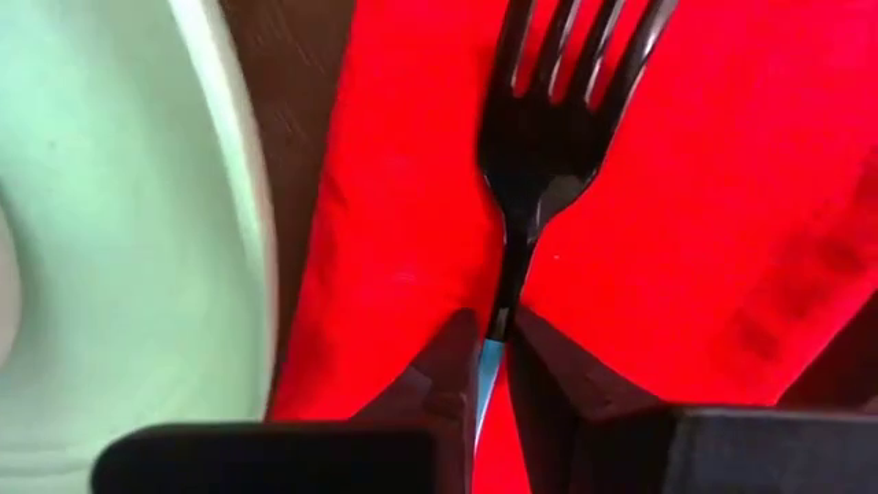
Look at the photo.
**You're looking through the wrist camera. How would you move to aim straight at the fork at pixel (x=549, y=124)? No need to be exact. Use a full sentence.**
To point right at the fork at pixel (x=549, y=124), I need to shift 8 millimetres right and 48 millimetres up.

